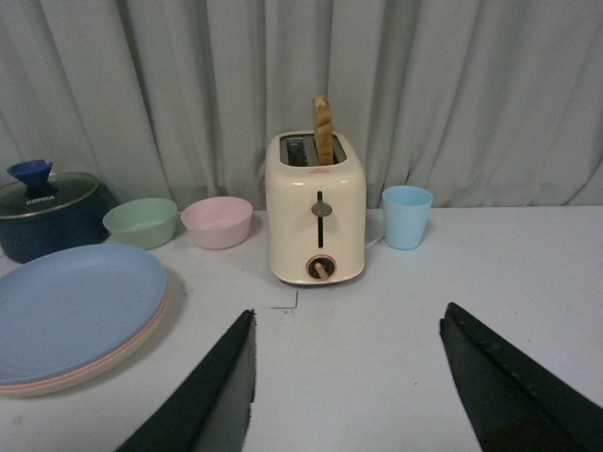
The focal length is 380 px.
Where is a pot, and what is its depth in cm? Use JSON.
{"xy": [53, 214], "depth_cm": 55.9}
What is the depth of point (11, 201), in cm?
57.1
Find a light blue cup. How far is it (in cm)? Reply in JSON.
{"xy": [409, 230], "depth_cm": 57.5}
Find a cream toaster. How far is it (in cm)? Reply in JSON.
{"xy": [315, 201], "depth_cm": 44.4}
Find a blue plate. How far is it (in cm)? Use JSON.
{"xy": [78, 301], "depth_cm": 49.4}
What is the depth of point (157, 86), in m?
0.586
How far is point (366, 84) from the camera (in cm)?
55.8
